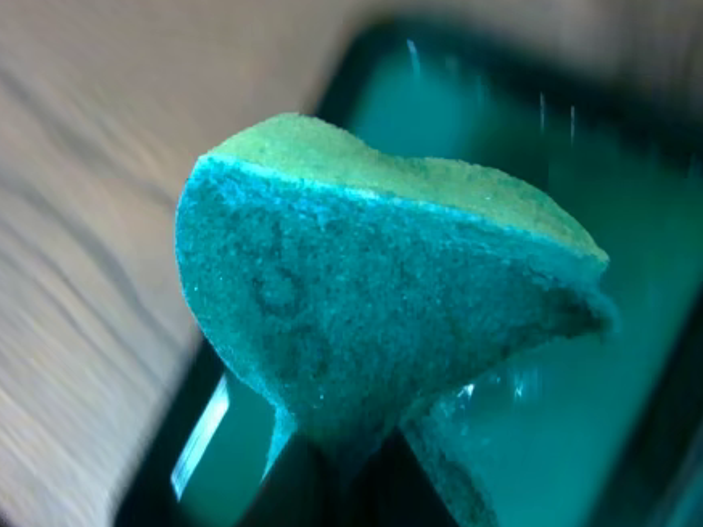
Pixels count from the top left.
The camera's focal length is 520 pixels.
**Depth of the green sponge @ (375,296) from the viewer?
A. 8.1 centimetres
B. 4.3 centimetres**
A

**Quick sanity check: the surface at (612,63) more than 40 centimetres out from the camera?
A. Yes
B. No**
B

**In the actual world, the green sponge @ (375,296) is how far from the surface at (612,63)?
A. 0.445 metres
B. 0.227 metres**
B

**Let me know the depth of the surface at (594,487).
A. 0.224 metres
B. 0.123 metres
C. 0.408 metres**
A

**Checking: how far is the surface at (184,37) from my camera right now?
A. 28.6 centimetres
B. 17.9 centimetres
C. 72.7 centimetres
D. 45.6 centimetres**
A

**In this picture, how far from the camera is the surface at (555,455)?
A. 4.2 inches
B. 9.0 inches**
B

